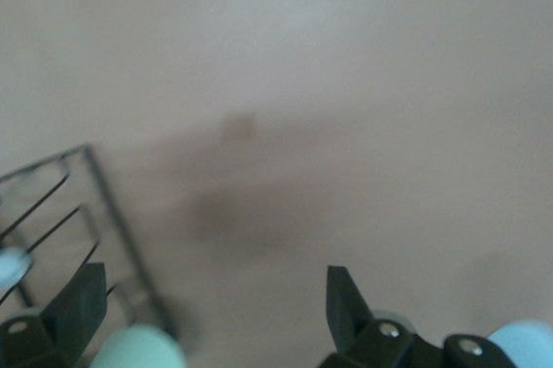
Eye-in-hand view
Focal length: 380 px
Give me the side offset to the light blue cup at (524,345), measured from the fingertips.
right 273 millimetres
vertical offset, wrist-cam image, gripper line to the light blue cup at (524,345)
down 155 millimetres
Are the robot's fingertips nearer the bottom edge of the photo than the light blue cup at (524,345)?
no
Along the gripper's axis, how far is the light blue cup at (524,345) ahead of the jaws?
165 millimetres
